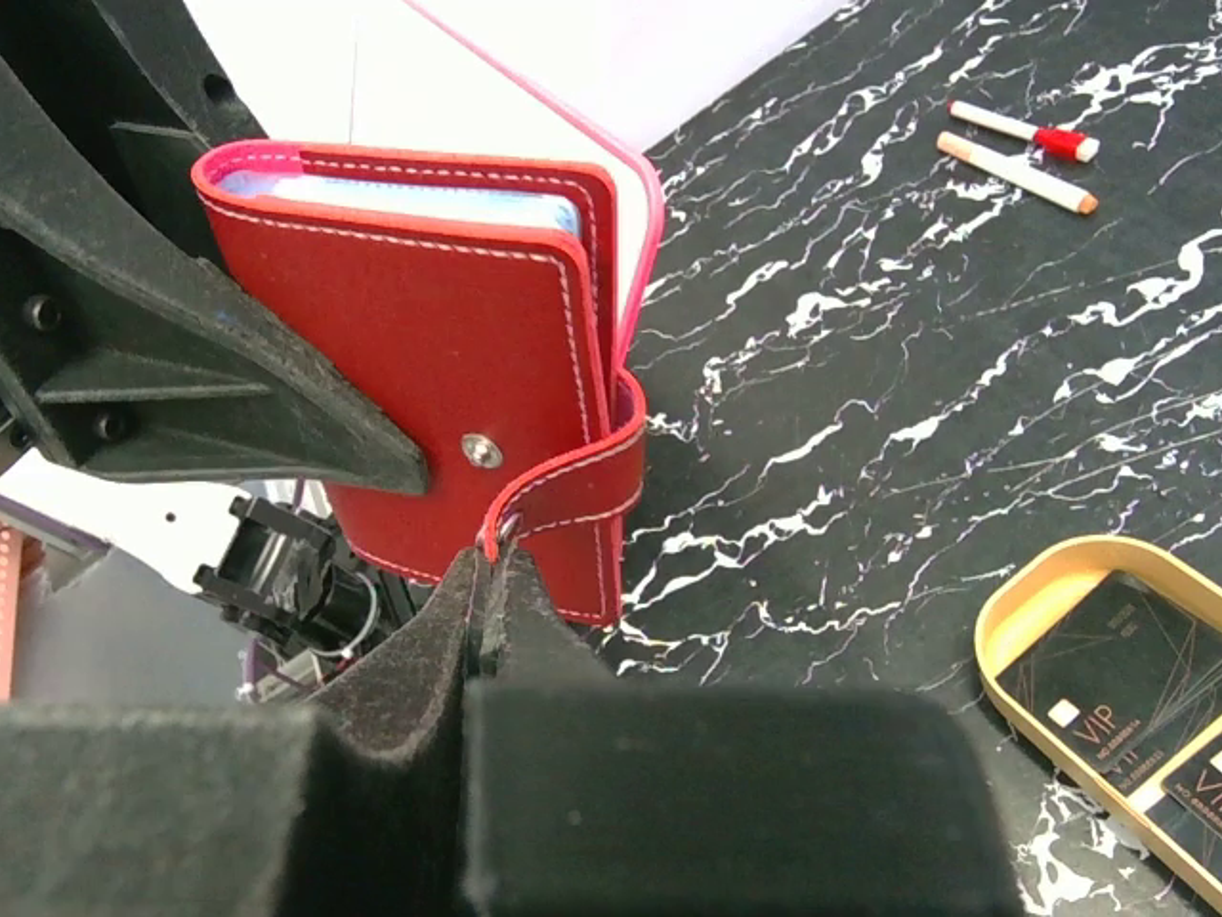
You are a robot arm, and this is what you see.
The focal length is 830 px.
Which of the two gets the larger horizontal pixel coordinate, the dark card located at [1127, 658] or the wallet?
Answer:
The dark card
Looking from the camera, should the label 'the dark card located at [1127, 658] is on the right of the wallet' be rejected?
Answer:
No
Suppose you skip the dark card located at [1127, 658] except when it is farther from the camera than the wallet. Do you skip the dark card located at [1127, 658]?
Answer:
No
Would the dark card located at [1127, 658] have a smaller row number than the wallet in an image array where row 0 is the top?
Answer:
No
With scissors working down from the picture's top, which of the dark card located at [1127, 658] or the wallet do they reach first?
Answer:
The wallet
